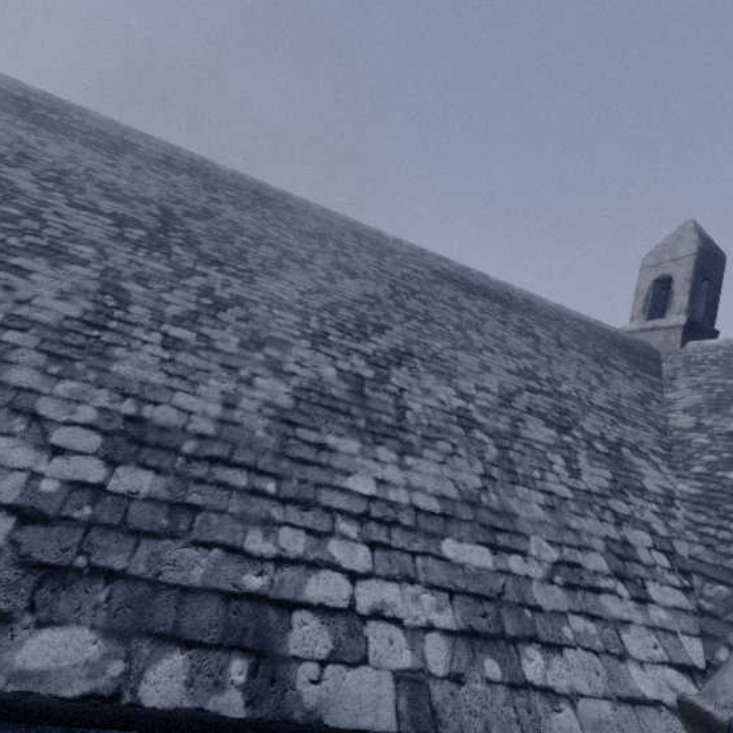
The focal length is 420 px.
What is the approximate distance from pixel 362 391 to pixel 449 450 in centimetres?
122

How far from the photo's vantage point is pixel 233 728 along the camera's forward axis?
2.35 metres

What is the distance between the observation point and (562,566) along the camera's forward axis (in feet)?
14.3

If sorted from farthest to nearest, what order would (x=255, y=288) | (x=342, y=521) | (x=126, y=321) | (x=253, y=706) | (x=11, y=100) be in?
1. (x=11, y=100)
2. (x=255, y=288)
3. (x=126, y=321)
4. (x=342, y=521)
5. (x=253, y=706)

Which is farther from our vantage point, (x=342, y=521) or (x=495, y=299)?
(x=495, y=299)

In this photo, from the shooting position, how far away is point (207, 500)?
3206 mm

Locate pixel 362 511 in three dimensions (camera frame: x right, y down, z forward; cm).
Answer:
(-4, 129, 378)

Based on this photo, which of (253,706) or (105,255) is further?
(105,255)

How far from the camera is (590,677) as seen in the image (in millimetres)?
3560

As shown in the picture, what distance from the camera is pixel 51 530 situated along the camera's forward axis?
260cm

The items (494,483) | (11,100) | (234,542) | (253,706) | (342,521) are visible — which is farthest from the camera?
(11,100)

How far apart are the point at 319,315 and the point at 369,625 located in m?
3.92

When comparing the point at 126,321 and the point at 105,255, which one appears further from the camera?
the point at 105,255

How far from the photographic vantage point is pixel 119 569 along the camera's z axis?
2.62 metres

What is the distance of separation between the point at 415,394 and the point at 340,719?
3.52m

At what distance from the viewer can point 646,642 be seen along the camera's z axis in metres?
4.11

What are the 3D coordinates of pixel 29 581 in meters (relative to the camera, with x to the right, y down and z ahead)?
(-1.97, 1.25, 2.37)

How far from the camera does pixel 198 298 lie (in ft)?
16.5

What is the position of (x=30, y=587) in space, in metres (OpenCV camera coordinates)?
(-1.95, 1.28, 2.35)

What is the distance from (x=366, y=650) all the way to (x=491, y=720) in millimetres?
969

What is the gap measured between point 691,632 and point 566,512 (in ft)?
4.95

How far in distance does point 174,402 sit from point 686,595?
583 centimetres

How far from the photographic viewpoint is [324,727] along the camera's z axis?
8.22 feet
